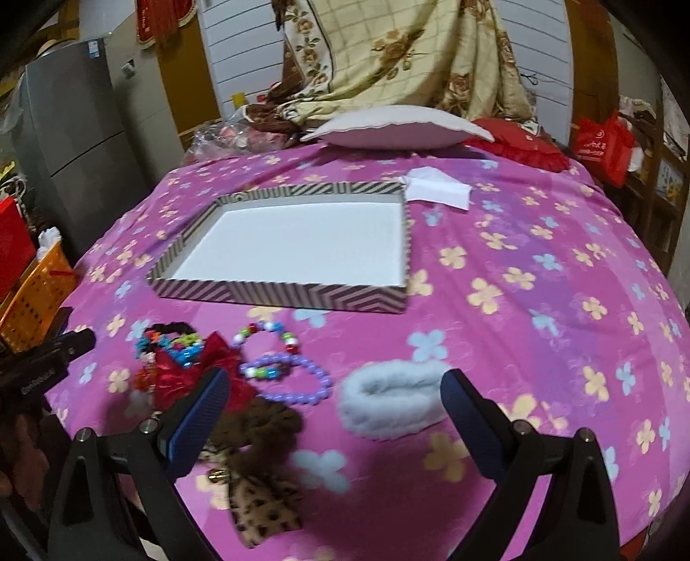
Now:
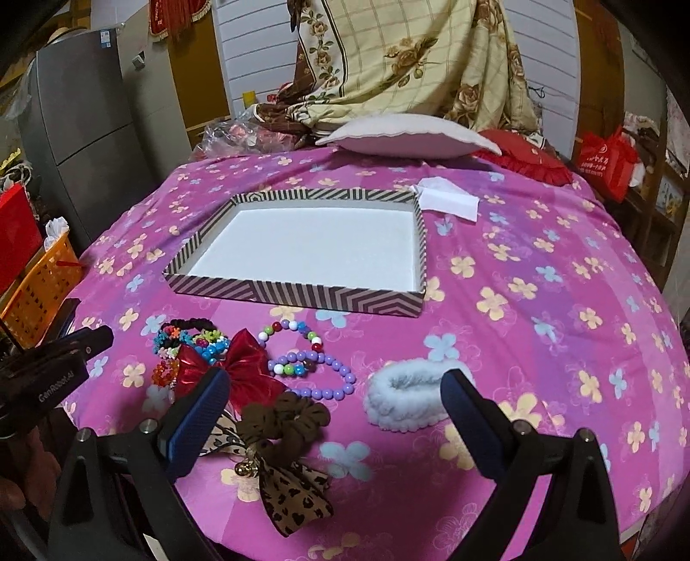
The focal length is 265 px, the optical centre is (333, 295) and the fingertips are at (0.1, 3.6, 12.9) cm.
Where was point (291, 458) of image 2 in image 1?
[261, 467]
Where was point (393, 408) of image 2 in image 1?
[367, 416]
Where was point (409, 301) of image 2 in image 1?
[391, 297]
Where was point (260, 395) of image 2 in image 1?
[231, 400]
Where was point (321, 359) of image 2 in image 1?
[296, 361]
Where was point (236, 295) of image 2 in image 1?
[214, 297]
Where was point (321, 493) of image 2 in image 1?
[290, 504]
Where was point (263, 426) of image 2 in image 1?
[232, 432]
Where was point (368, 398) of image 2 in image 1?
[342, 404]
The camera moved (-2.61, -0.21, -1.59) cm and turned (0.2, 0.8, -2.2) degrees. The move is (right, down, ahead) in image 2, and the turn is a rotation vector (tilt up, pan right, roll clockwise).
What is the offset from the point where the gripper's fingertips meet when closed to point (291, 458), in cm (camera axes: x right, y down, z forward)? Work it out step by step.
Same point in image 1: (261, 467)
Lens distortion: too large to triangulate
Estimated depth ≈ 16.1 cm
Right of the camera ≈ -3.0 cm
Down from the camera ≈ 11.7 cm
Offset = (right, down, depth) − fingertips = (-3.0, 11.7, 16.1) − (0.1, 3.6, 12.9) = (-3.1, 8.1, 3.2) cm
If I closed now, would that point be between the fingertips? no
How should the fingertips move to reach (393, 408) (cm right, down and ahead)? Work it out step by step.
Same point in image 1: (367, 416)
Lens distortion: too large to triangulate
Estimated depth ≈ 16.3 cm
Right of the camera ≈ 4.1 cm
Down from the camera ≈ 7.6 cm
Offset = (right, down, depth) − fingertips = (4.1, 7.6, 16.3) − (0.1, 3.6, 12.9) = (4.0, 4.0, 3.4) cm
If I closed now, would that point be between the fingertips? no
